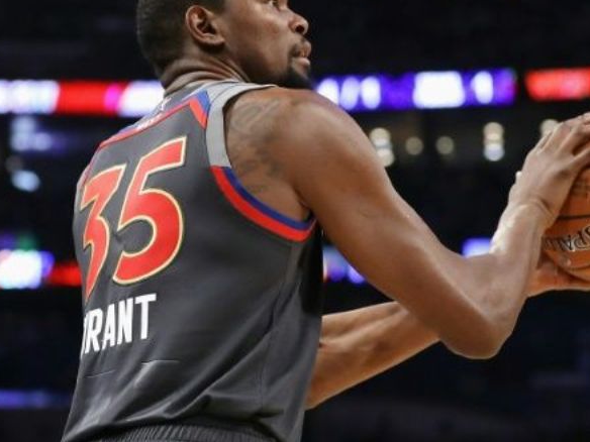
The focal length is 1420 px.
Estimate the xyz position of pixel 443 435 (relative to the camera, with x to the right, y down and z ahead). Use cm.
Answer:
(225, 326, 2158)

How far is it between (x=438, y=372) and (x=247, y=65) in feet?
65.3

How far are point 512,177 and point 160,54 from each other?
20130 mm

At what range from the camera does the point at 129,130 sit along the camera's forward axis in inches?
118

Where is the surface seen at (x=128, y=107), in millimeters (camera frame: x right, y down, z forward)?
(-2541, -1740, 21903)

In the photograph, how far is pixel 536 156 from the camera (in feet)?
10.1

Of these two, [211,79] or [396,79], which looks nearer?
[211,79]

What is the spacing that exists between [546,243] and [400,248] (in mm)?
688

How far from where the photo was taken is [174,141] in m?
2.75

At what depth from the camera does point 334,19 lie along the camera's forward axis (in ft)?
79.2

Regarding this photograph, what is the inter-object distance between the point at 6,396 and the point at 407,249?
1965 cm

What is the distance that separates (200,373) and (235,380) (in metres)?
0.06

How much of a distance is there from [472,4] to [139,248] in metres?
22.3

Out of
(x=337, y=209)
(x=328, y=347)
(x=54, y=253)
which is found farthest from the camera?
(x=54, y=253)

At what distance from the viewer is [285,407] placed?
8.53 ft

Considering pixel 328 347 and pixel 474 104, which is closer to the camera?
pixel 328 347

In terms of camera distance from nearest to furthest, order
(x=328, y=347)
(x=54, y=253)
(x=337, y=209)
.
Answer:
1. (x=337, y=209)
2. (x=328, y=347)
3. (x=54, y=253)

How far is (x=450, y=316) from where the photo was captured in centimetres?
265

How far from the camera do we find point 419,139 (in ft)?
76.3

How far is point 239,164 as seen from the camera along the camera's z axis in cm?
264

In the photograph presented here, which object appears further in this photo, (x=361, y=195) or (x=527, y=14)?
(x=527, y=14)

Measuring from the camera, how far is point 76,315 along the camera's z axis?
2175 cm

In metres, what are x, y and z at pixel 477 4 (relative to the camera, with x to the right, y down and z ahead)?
(3.15, -3.75, 24.45)
